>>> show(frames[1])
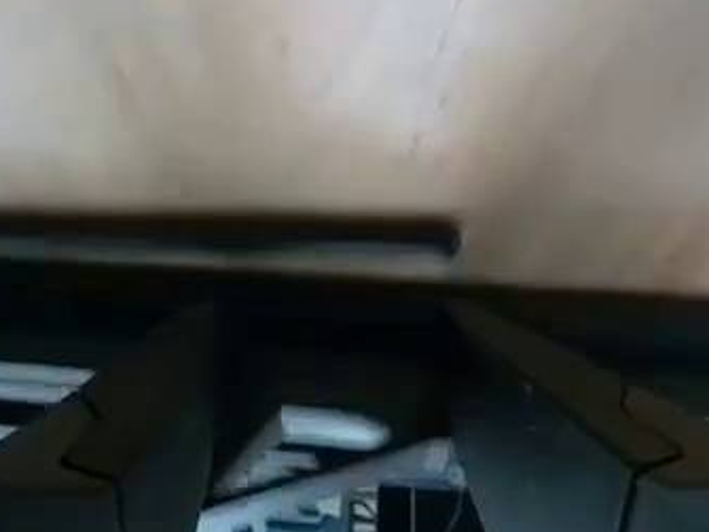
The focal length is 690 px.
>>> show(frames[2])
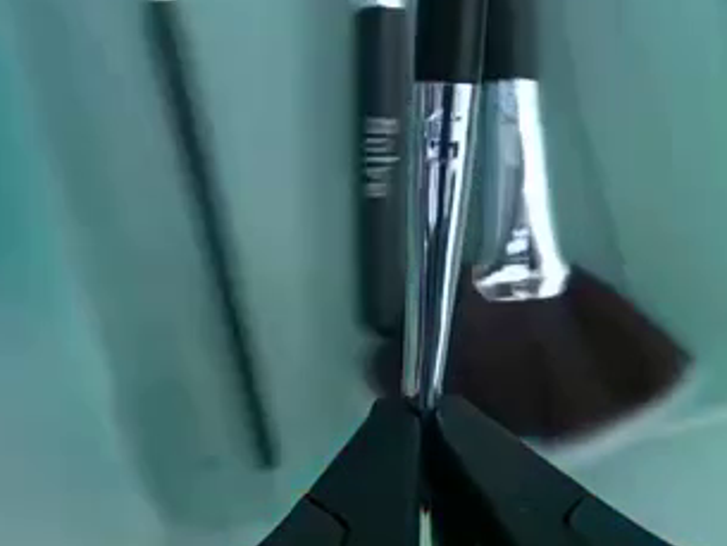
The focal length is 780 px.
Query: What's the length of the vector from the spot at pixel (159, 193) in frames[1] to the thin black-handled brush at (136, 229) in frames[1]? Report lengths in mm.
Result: 10 mm
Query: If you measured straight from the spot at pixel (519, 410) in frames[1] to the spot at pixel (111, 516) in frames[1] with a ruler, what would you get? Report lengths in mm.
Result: 52 mm
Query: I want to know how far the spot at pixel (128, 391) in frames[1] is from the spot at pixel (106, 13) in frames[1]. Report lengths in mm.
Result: 43 mm
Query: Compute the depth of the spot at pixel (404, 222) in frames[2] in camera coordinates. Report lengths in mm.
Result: 166 mm
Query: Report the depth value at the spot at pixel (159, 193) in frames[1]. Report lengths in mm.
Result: 108 mm
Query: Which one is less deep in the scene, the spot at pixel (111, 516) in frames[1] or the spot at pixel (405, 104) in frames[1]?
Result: The spot at pixel (111, 516) in frames[1]
